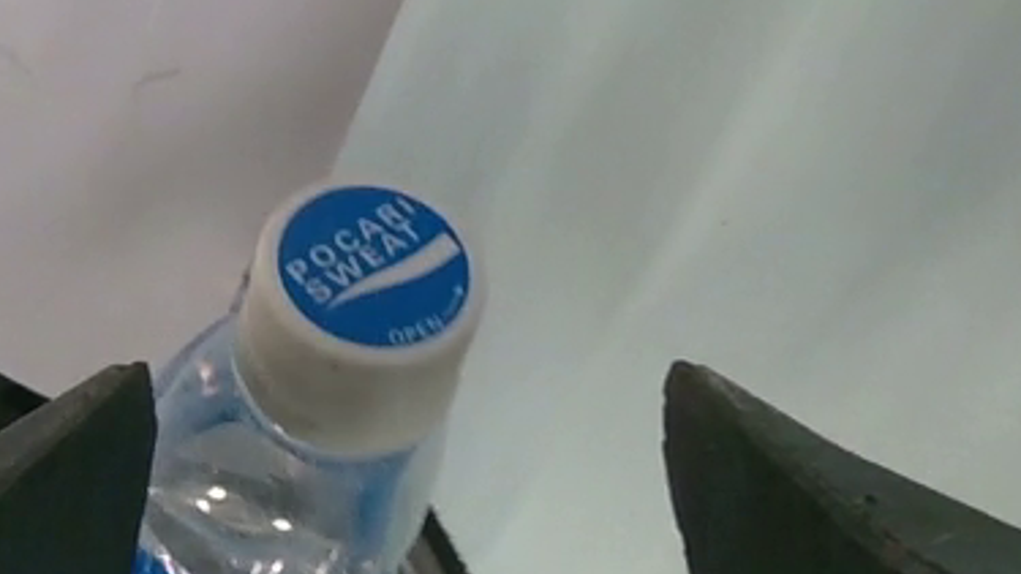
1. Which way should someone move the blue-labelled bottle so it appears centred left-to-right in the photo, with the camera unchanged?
right
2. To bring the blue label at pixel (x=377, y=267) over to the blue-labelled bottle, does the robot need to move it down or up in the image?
down
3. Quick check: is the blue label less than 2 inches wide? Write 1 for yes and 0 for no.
1
